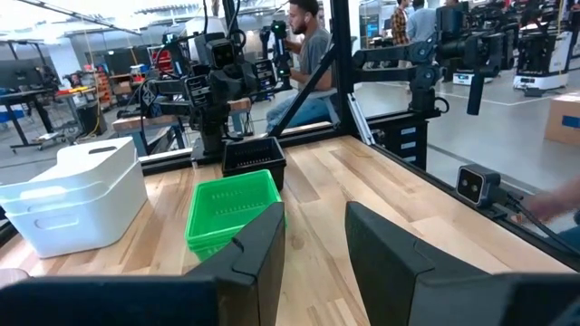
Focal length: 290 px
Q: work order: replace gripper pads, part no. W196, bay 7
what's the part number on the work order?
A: The part number is W196.
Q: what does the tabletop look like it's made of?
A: It looks like it's made of wood, in light and darker strips.
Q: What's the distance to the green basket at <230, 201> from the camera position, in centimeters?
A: Around 46.8cm.
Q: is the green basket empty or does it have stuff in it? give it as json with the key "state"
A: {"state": "empty"}
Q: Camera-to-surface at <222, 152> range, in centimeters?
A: Somewhere near 75.9cm.
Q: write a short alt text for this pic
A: A robot gripper's view of a worktop with baskets and a white container, with robot arms and people in the workshop behind.
